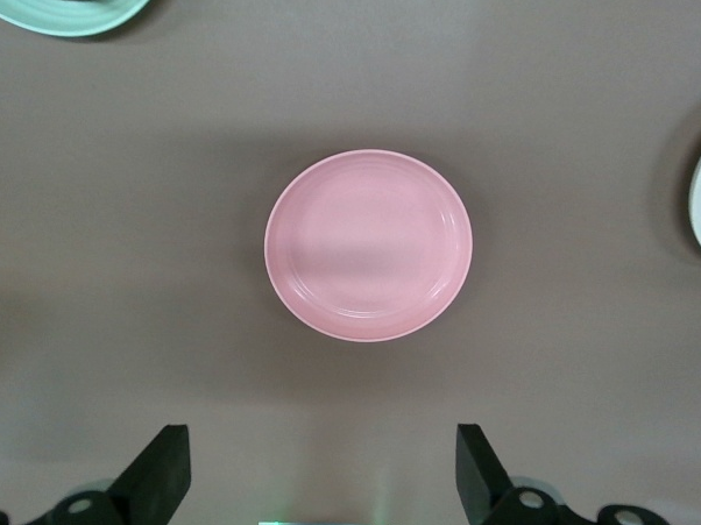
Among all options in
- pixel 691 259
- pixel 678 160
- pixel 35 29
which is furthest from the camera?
pixel 691 259

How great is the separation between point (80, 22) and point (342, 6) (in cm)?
21.1

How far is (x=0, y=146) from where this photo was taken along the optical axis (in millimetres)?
407

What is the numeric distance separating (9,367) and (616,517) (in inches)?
23.75

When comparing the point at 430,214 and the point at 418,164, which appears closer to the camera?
the point at 418,164

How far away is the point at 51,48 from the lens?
0.38m

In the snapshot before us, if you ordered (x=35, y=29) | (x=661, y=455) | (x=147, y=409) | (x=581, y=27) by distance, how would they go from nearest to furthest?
1. (x=35, y=29)
2. (x=581, y=27)
3. (x=147, y=409)
4. (x=661, y=455)

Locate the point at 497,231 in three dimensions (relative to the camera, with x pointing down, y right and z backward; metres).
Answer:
(-0.031, 0.147, -0.449)

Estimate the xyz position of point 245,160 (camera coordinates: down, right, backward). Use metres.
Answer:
(-0.094, -0.097, -0.416)

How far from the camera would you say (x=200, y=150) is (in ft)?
1.35

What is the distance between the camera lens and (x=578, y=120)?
40.6 centimetres

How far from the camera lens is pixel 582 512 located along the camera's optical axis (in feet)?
2.02

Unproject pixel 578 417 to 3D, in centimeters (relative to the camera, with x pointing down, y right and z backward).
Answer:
(18.9, 27.9, -54.6)

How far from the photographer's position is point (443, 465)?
22.60 inches

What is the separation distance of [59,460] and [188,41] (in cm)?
52.5

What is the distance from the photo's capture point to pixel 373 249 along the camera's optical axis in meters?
0.45

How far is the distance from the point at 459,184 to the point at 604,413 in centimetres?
35.2

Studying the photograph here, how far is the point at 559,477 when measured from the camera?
0.59 metres

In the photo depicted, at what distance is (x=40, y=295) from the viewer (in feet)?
1.53

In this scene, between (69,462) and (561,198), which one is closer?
(561,198)

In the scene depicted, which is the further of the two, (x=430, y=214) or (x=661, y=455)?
(x=661, y=455)

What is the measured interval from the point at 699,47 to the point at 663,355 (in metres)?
0.33

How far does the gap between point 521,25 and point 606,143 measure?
0.445 feet
